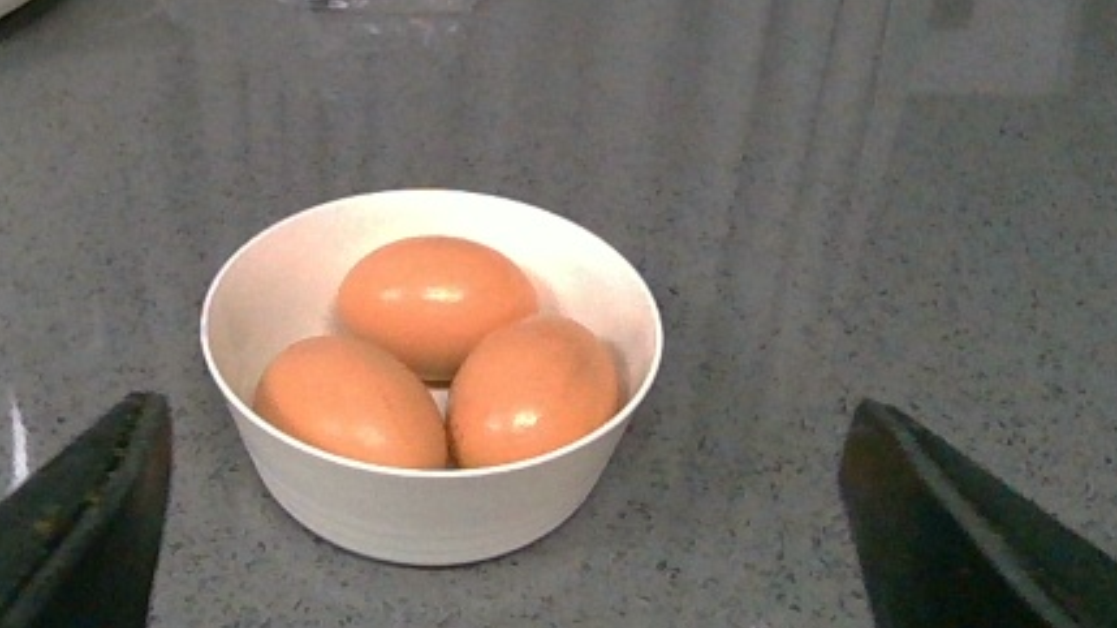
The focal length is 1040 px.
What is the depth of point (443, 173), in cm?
43.2
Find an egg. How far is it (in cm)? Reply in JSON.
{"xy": [537, 381], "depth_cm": 24.9}
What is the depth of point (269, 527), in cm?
26.8
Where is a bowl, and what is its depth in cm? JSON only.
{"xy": [269, 295], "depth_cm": 29.3}
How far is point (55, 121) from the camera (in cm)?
46.5
